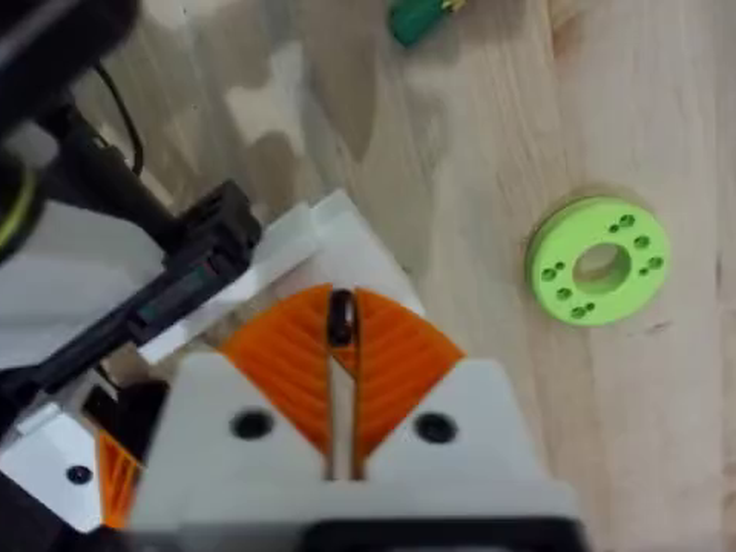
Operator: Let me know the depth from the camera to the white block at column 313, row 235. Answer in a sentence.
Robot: From the viewpoint of this photo, the white block at column 313, row 235 is 185 millimeters away.
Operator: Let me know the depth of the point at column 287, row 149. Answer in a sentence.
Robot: From the viewpoint of this photo, the point at column 287, row 149 is 349 millimeters away.
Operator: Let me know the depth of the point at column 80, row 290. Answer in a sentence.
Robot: From the viewpoint of this photo, the point at column 80, row 290 is 153 millimeters away.
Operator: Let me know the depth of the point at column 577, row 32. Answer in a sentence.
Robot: From the viewpoint of this photo, the point at column 577, row 32 is 330 millimeters away.
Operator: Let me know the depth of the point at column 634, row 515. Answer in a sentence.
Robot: From the viewpoint of this photo, the point at column 634, row 515 is 508 millimeters away.
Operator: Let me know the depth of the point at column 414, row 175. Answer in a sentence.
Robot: From the viewpoint of this photo, the point at column 414, row 175 is 361 millimeters away.
